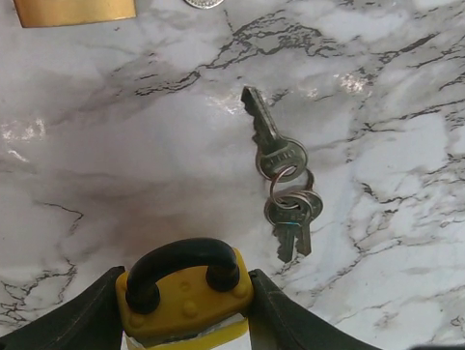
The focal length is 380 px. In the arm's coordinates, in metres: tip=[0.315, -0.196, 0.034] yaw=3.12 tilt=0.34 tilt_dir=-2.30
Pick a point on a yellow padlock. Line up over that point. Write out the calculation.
Yellow padlock: at (194, 311)
Going straight down, the gripper lands at: (188, 276)
Error right in the picture ≈ -0.002 m
Error up in the picture ≈ 0.009 m, after correcting for the viewing angle (in raw pixels, the point is below the landing spot)
Picture right, in the arm's axes = (cos(yaw), sin(yaw)) = (cos(3.12), sin(3.12)) = (-1.000, 0.022)
Picture up, in the arm's axes = (-sin(yaw), cos(yaw)) = (-0.022, -1.000)
Move = error right × picture right + error up × picture up = -0.002 × (-1.000, 0.022) + 0.009 × (-0.022, -1.000) = (0.002, -0.009) m
Target = tip + move = (0.315, -0.196) + (0.002, -0.009) = (0.317, -0.205) m
Distance to move = √(0.002² + (-0.009)²) = 0.009 m
Lined up already (within 0.02 m)? 0.009 < 0.02, so yes
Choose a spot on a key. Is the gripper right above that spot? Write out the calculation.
Key: at (290, 223)
Going straight down, the gripper lands at: (188, 276)
Error right in the picture ≈ 0.050 m
Error up in the picture ≈ 0.007 m
Picture right, in the arm's axes = (cos(yaw), sin(yaw)) = (cos(3.12), sin(3.12)) = (-1.000, 0.022)
Picture up, in the arm's axes = (-sin(yaw), cos(yaw)) = (-0.022, -1.000)
Move = error right × picture right + error up × picture up = 0.050 × (-1.000, 0.022) + 0.007 × (-0.022, -1.000) = (-0.050, -0.006) m
Target = tip + move = (0.315, -0.196) + (-0.050, -0.006) = (0.265, -0.202) m
Distance to move = √((-0.050)² + (-0.006)²) = 0.050 m
Lined up (within 0.02 m)? 0.050 ≥ 0.02, so no
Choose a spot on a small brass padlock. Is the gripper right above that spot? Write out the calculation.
Small brass padlock: at (40, 9)
Going straight down, the gripper lands at: (188, 276)
Error right in the picture ≈ -0.033 m
Error up in the picture ≈ 0.093 m
Picture right, in the arm's axes = (cos(yaw), sin(yaw)) = (cos(3.12), sin(3.12)) = (-1.000, 0.022)
Picture up, in the arm's axes = (-sin(yaw), cos(yaw)) = (-0.022, -1.000)
Move = error right × picture right + error up × picture up = -0.033 × (-1.000, 0.022) + 0.093 × (-0.022, -1.000) = (0.031, -0.094) m
Target = tip + move = (0.315, -0.196) + (0.031, -0.094) = (0.346, -0.290) m
Distance to move = √(0.031² + (-0.094)²) = 0.099 m
Lined up (within 0.02 m)? 0.099 ≥ 0.02, so no
